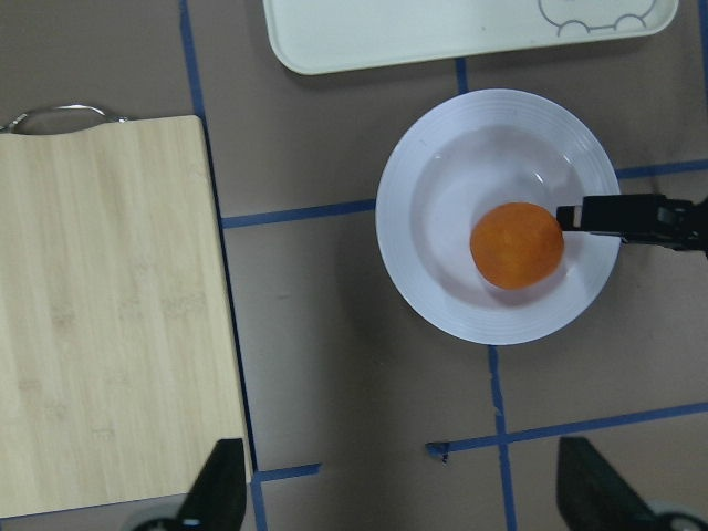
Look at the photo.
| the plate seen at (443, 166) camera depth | 463 millimetres |
